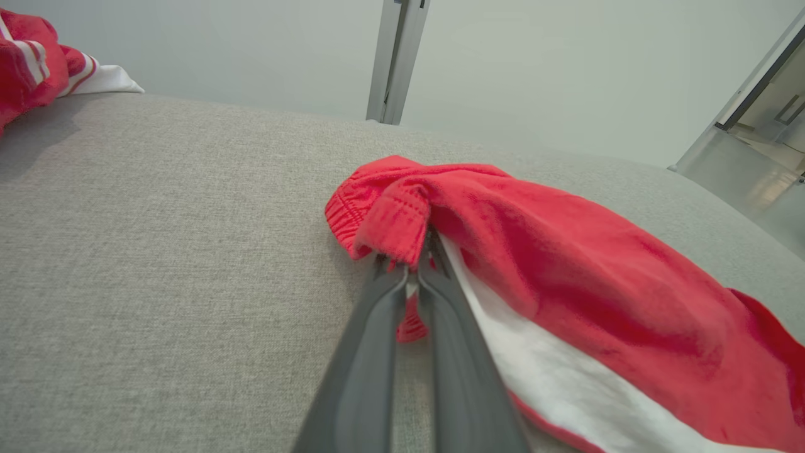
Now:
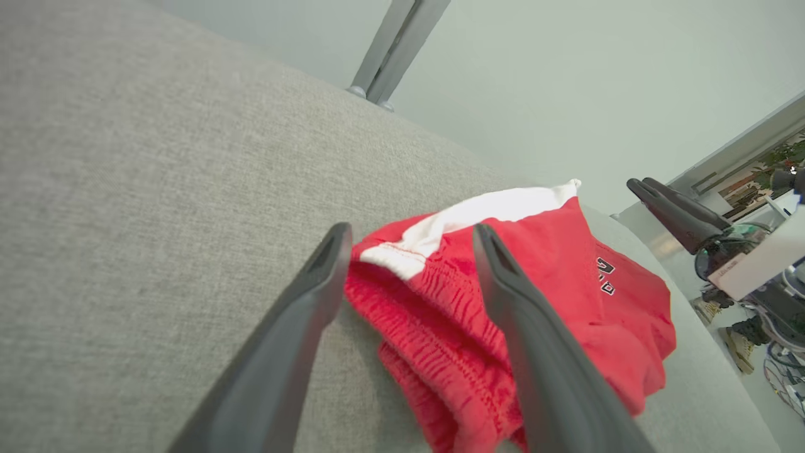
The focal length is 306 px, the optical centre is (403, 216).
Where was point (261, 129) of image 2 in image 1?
[282, 151]
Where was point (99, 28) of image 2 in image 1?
[175, 119]
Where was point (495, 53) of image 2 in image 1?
[480, 52]
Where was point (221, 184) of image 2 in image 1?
[259, 184]
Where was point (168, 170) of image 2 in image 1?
[227, 182]
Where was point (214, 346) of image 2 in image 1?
[264, 264]
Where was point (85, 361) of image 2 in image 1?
[194, 274]
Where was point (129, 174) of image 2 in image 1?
[206, 187]
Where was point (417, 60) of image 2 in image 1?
[414, 82]
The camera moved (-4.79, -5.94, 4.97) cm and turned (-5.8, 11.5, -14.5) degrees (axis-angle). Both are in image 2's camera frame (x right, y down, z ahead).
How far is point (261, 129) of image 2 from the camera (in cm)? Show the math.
Same point in image 1: (282, 151)
Lens distortion: small
Without the rotation = (282, 151) rotated by (5.8, -11.5, 14.5) degrees = (227, 68)
Shift in y = 68 - 129 = -61 px
Pixels from centre = 68 - 216 = -148 px
Depth = (focal length * move down - pixels from centre * move ahead) / shift = (306 * (-5.94) - (-148) * 4.97) / (-61) = (-1817.64 - (-735.56)) / (-61) = -1082.08 / (-61) = 17.7 cm
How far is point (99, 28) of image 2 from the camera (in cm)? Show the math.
Same point in image 1: (175, 119)
Lens distortion: too large to triangulate
Depth by eye ≈ 16.3 cm
